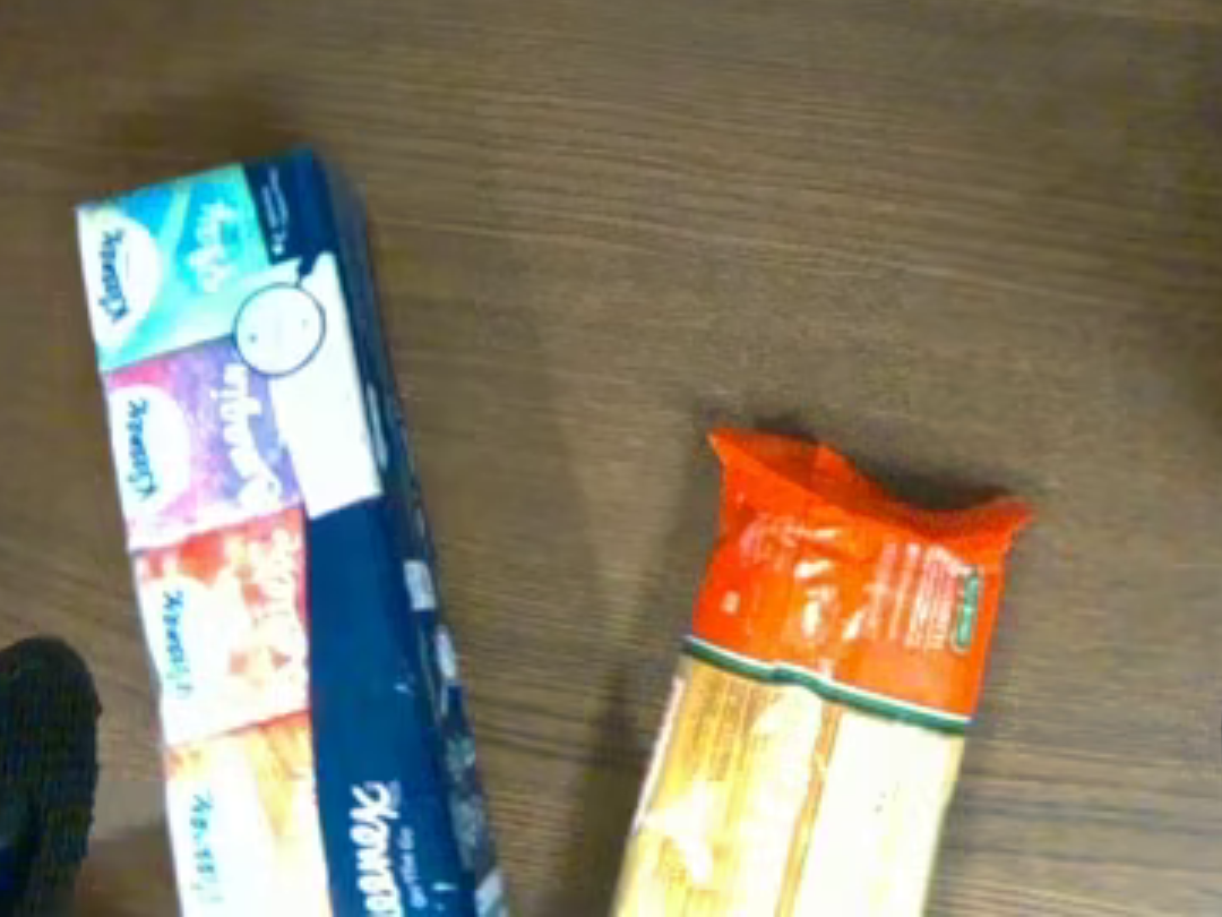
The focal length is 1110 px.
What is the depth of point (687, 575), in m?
0.35
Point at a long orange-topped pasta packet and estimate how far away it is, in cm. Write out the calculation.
Position in the image: (833, 667)
Opposite edges: (680, 671), (962, 729)
Apparent size = √((962 − 680)² + (729 − 671)²) = 288 px
Real size ≈ 8.1 cm
Depth = focal length × real size ÷ apparent size = 1110 × 8.1 ÷ 288 = 31.2 cm
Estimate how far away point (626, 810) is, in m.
0.33
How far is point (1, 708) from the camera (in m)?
0.08
